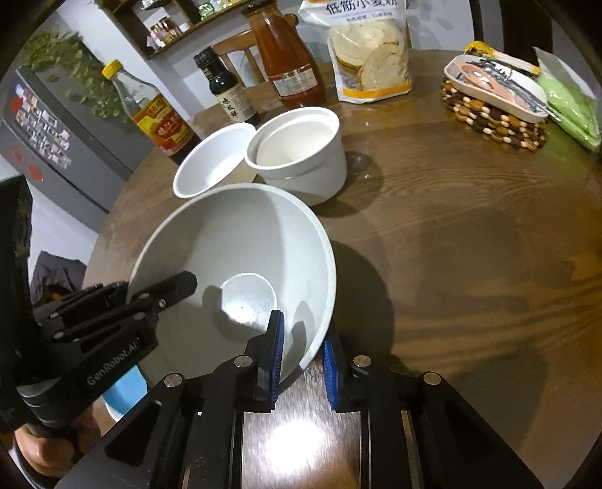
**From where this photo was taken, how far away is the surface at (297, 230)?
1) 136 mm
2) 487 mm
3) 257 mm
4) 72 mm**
1) 136 mm

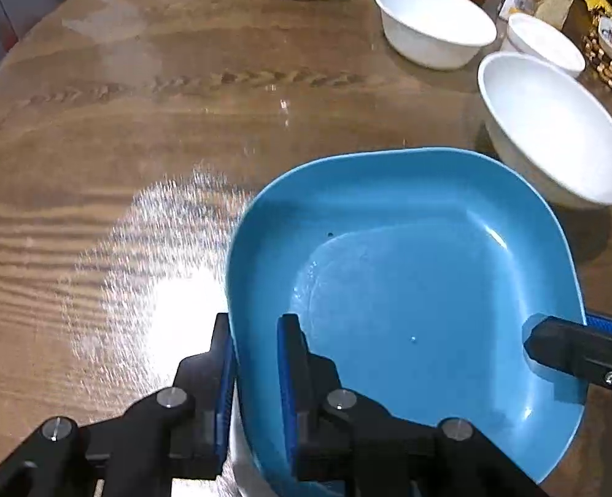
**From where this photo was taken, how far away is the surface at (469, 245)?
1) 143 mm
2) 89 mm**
1) 143 mm

